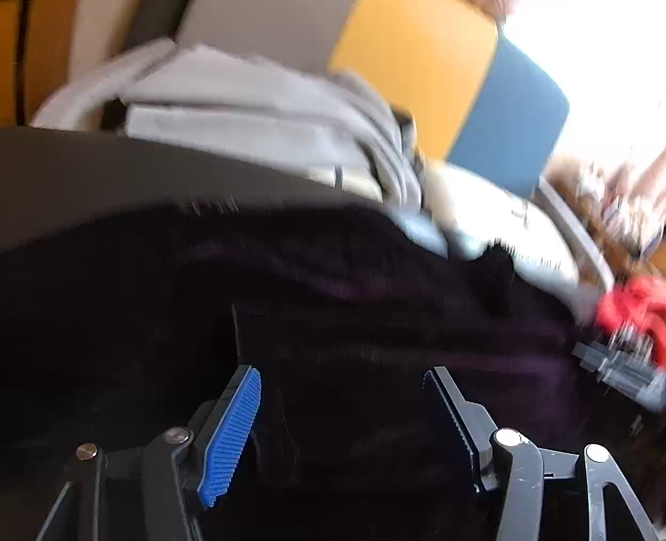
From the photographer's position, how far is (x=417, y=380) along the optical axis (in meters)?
0.186

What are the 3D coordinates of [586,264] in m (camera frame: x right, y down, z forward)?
(0.718, -0.023, 0.721)

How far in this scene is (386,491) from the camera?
0.439 feet

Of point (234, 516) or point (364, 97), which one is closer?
point (234, 516)

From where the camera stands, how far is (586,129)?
1040mm

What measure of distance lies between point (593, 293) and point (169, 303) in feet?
2.107

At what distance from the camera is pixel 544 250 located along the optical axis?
27.40 inches

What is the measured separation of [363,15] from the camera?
594mm

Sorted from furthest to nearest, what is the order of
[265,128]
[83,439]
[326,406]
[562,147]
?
[562,147], [265,128], [326,406], [83,439]

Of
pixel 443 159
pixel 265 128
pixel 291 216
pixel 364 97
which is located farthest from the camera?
pixel 443 159

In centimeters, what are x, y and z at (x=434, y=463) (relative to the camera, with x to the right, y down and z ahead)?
(5.4, 10.3, 14.7)

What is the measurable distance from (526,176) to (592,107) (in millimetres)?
690

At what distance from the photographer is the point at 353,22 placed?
60.3 centimetres

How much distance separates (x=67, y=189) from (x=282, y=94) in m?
0.424

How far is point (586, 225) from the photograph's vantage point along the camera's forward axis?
107.1cm

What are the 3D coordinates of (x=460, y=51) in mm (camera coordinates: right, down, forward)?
(322, -570, 654)

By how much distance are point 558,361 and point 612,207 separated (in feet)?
4.441

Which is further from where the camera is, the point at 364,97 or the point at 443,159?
the point at 443,159

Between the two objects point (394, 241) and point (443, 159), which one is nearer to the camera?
point (394, 241)

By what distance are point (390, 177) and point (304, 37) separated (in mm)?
408

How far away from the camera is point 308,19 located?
23.41 inches

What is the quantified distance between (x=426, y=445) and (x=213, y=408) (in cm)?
12.2

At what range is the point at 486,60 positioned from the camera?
668 millimetres
